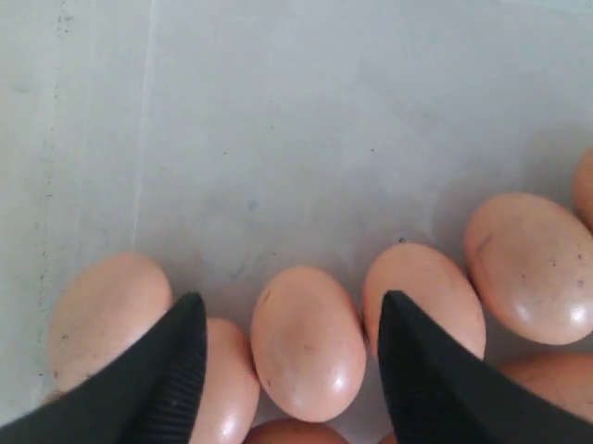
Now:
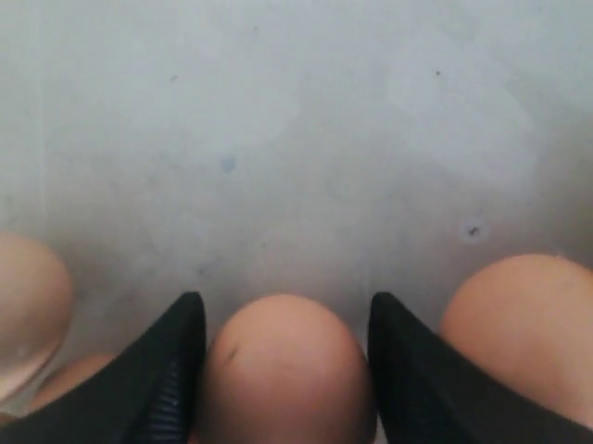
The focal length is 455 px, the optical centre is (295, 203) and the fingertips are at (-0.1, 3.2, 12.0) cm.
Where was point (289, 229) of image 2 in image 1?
[290, 242]
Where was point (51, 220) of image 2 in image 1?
[137, 243]
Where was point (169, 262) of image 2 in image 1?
[212, 270]
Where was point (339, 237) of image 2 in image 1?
[321, 245]
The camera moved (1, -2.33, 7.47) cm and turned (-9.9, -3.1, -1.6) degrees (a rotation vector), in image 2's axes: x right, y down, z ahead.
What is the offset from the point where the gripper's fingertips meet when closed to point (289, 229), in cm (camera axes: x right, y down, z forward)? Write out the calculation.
In image 1: (290, 242)
Lens distortion: small
With the camera's turn undone = (290, 242) rotated by (9.9, 3.1, 1.6) degrees = (315, 163)
Parallax in y = 163 - 229 = -66 px
Pixels from centre = 163 - 203 = -40 px
Depth = (focal length * move down - pixels from centre * move ahead) / parallax = (455 * (-2.33) - (-40) * 7.47) / (-66) = (-1060.15 - (-298.8)) / (-66) = -761.35 / (-66) = 11.5 cm
Right of the camera = (x - centre x) * depth / focal length = (289 - 295) * 11.5 / 455 = -0.2 cm
Down from the camera = (y - centre y) * depth / focal length = (229 - 203) * 11.5 / 455 = 0.7 cm
From the fingertips = (right, down, depth) - fingertips = (-0.2, 0.7, 11.5) - (-0.1, 3.2, 12.0) = (-0.1, -2.5, -0.5) cm
Is that point where the fingertips would close? no
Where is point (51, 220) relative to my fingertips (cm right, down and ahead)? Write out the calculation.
In image 1: (137, 243)
Lens distortion: small
With the camera's turn undone = (137, 243) rotated by (9.9, 3.1, 1.6) degrees = (164, 160)
Parallax in x = 164 - 51 = 113 px
Pixels from centre = 164 - 295 = -131 px
Depth = (focal length * move right - pixels from centre * move ahead) / parallax = (455 * 1 - (-131) * 7.47) / 113 = (455 - (-978.57)) / 113 = 1433.57 / 113 = 12.7 cm
Right of the camera = (x - centre x) * depth / focal length = (51 - 295) * 12.7 / 455 = -6.8 cm
Down from the camera = (y - centre y) * depth / focal length = (220 - 203) * 12.7 / 455 = 0.5 cm
From the fingertips = (right, down, depth) - fingertips = (-6.8, 0.5, 12.7) - (-0.1, 3.2, 12.0) = (-6.7, -2.7, 0.7) cm
Is that point where the fingertips would close? no
